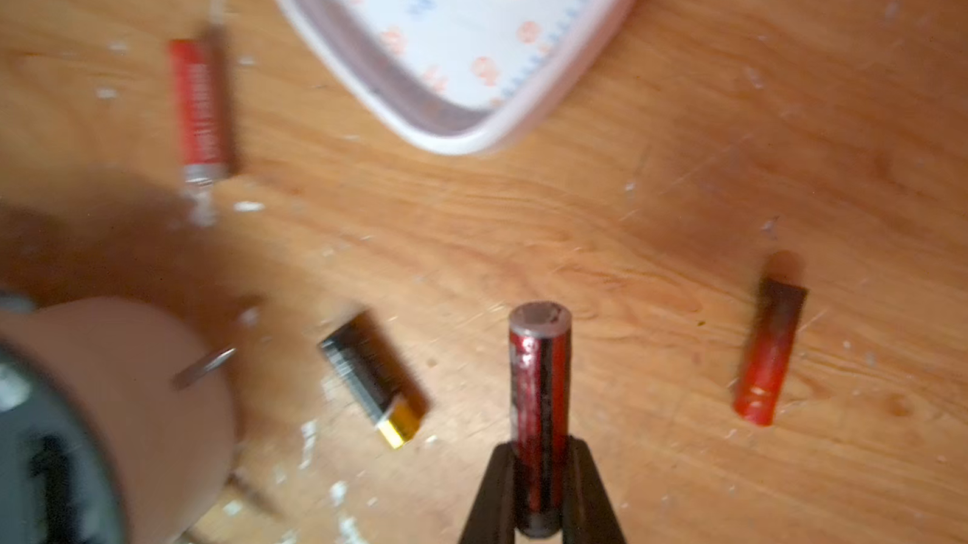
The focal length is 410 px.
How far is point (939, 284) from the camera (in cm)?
14.4
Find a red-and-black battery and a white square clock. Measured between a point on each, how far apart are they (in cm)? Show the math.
Red-and-black battery: at (538, 381), depth ≈ 7.7 cm
White square clock: at (457, 2), depth ≈ 11.8 cm
Difference in the image plane ≈ 9.1 cm
Depth difference = 11.8 - 7.7 = 4.1 cm
Distance = sqrt(difference in the image plane^2 + depth difference^2) = sqrt(9.1^2 + 4.1^2) = 10.0 cm
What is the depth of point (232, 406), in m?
0.177
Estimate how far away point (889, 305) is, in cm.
14.6
